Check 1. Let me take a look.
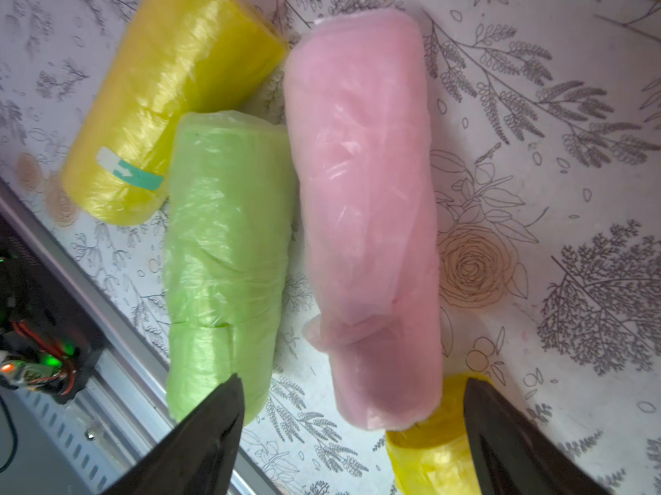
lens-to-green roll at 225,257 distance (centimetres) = 12.2
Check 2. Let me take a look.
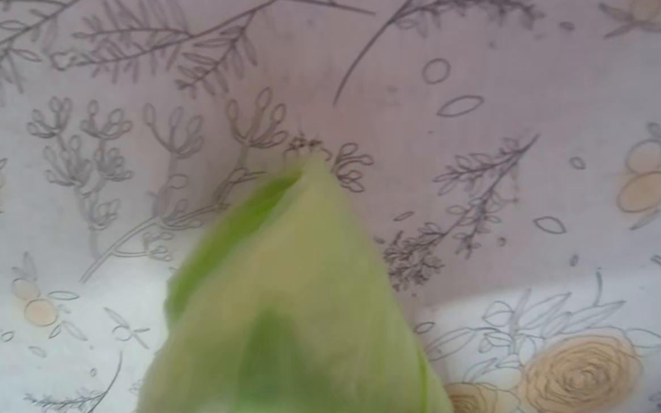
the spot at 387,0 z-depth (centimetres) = 10.8
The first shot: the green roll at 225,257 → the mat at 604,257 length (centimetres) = 16.4
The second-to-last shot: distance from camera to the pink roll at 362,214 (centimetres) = 9.7
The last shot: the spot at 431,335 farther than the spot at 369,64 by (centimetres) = 3.8
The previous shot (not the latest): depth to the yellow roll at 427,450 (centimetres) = 11.0
